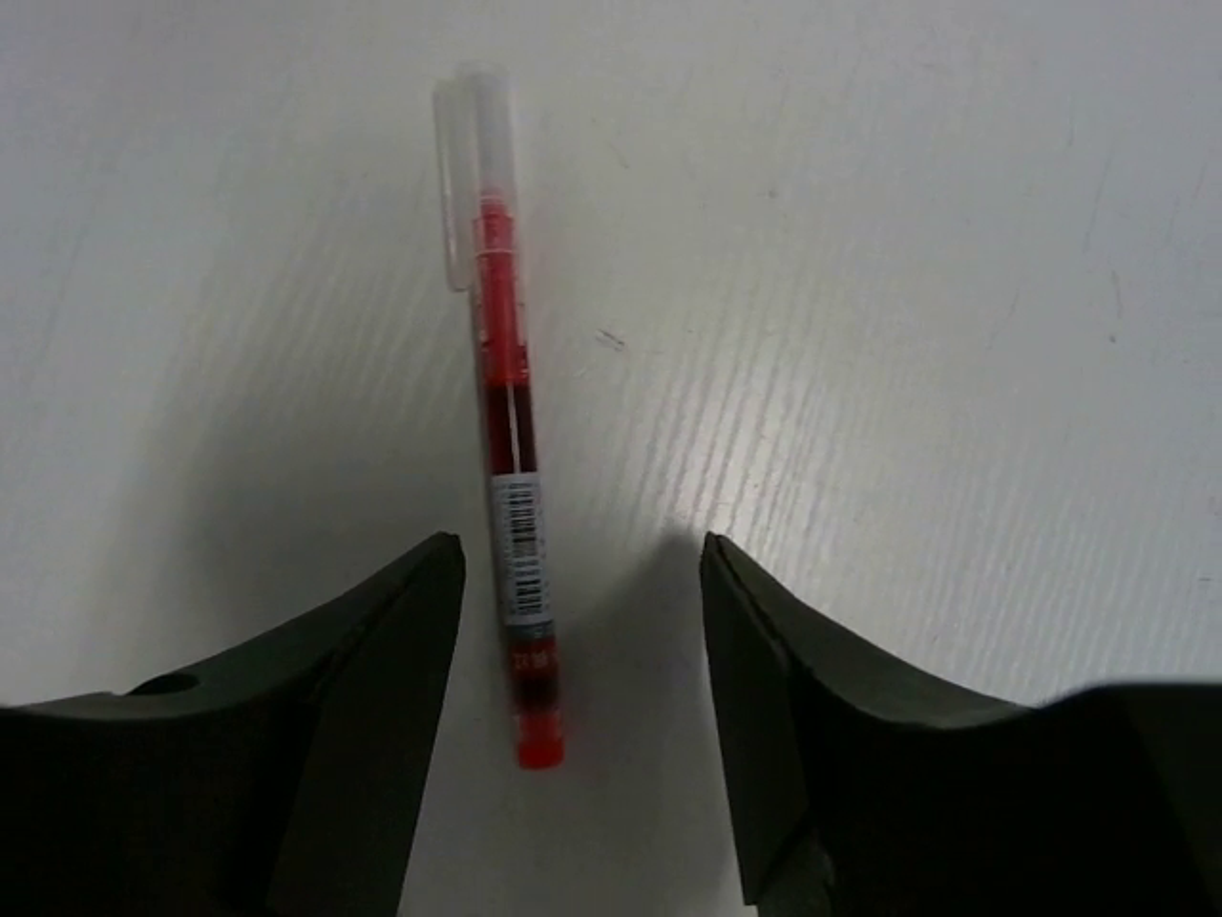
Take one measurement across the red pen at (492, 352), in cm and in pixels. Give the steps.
True span ≈ 14.5 cm
Edges: (467, 65), (528, 766)
Span in the image = √((528 − 467)² + (766 − 65)²) = 704 px
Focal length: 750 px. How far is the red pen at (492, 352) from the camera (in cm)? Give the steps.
Distance = focal length × true span ÷ span in the image = 750 × 14.5 ÷ 704 = 15.4 cm
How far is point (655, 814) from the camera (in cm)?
15.3
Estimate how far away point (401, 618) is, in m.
0.11
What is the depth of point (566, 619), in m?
0.15
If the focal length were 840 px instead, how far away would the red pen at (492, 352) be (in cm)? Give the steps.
Distance = focal length × true span ÷ span in the image = 840 × 14.5 ÷ 704 = 17.3 cm
